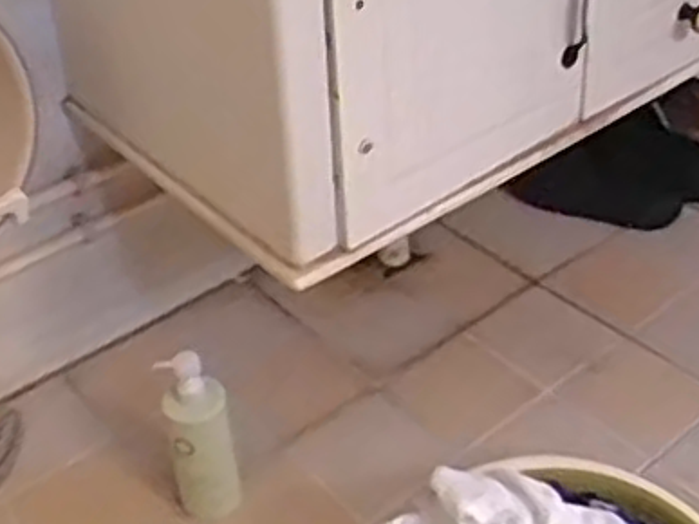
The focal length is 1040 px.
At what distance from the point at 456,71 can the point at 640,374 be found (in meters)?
0.633

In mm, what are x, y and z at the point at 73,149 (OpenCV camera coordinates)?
(-347, -142, 1277)

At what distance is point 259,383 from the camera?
1.454m

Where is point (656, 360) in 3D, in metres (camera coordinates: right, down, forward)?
(0.403, 0.125, 1.447)

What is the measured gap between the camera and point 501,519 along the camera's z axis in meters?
0.952

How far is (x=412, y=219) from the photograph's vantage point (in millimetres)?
1008

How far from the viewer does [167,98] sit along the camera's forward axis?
1.111 m

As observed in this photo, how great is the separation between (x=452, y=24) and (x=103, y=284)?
661 mm

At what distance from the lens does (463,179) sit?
3.405 ft

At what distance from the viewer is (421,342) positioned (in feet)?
5.028

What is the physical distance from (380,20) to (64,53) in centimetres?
51.0

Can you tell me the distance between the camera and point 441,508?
980 mm

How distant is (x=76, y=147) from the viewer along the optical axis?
1276 mm

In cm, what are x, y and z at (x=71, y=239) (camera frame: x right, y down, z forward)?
(-36.1, -3.0, 133.3)

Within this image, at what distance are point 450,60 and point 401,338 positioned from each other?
2.103 ft

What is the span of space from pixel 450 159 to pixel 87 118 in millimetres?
458

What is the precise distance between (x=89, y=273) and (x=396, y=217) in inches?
21.55

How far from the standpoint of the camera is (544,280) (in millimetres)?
1529
